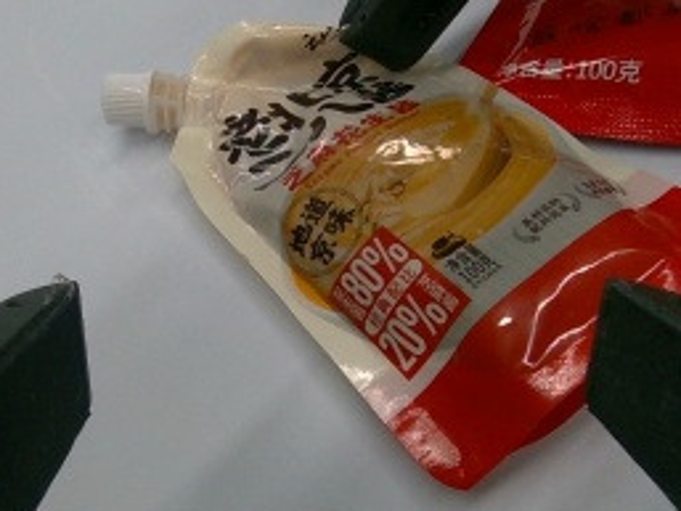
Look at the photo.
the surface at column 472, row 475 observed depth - 12.2 centimetres
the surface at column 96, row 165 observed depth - 19.2 centimetres
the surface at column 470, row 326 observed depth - 12.4 centimetres
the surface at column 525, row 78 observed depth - 17.4 centimetres
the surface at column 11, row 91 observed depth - 22.1 centimetres
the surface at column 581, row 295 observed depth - 12.2 centimetres
